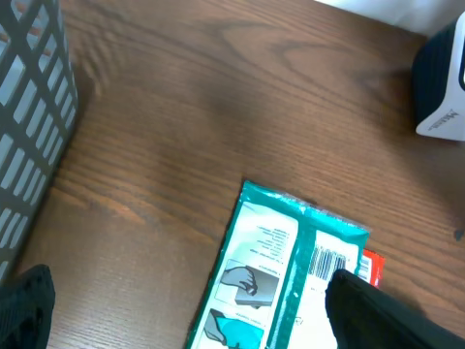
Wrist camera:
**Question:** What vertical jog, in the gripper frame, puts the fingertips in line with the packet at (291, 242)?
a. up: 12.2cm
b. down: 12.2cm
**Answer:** b.

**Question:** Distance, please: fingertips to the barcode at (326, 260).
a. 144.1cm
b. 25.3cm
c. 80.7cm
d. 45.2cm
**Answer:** b.

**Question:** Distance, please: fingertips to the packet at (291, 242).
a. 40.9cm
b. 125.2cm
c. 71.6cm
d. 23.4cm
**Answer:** d.

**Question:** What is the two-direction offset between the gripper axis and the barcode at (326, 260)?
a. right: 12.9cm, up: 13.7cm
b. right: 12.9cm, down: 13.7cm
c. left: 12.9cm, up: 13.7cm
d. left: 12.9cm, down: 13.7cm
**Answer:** b.

